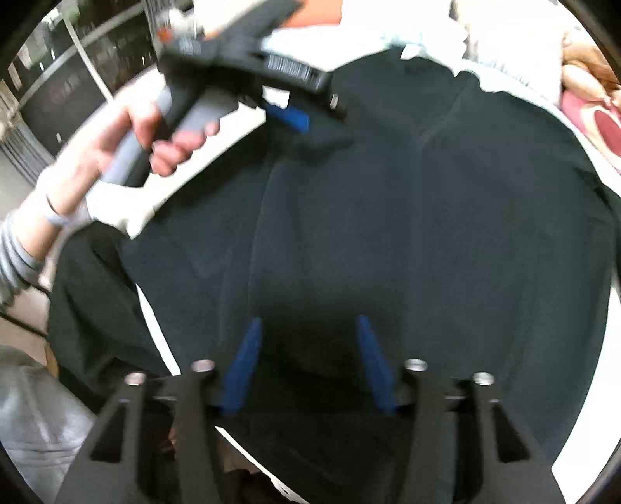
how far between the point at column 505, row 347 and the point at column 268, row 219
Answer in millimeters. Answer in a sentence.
Between the point at column 505, row 347 and the point at column 268, row 219, the distance is 199 millimeters.
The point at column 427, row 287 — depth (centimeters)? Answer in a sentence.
Along the camera's viewing axis, the point at column 427, row 287 is 13.9 centimeters out.
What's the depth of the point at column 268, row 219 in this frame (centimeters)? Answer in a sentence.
The camera is separated from the point at column 268, row 219 by 18.4 centimeters.
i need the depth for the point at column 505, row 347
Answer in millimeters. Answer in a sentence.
The camera sees the point at column 505, row 347 at a depth of 109 millimeters.
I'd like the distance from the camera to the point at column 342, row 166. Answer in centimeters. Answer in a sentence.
From the viewpoint of this photo, the point at column 342, row 166 is 19.5 centimeters away.
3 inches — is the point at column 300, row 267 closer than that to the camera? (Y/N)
N
